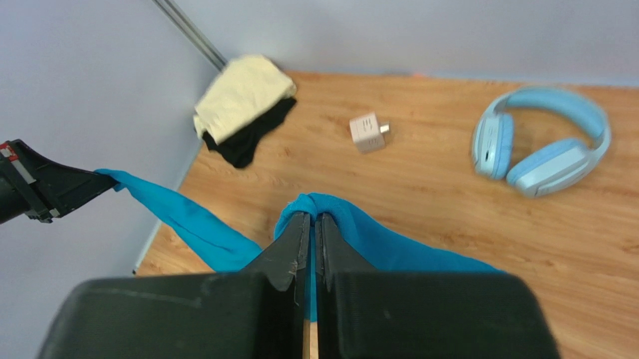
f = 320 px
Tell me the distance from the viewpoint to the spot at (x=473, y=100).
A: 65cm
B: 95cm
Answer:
A
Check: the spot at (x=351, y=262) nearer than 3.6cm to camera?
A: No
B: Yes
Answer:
A
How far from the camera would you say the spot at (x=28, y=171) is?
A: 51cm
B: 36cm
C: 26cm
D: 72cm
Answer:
B
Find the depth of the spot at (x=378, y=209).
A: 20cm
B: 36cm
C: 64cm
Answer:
C
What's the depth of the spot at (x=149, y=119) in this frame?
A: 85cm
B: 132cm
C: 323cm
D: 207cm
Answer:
A
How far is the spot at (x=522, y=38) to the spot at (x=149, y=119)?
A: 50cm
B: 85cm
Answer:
B
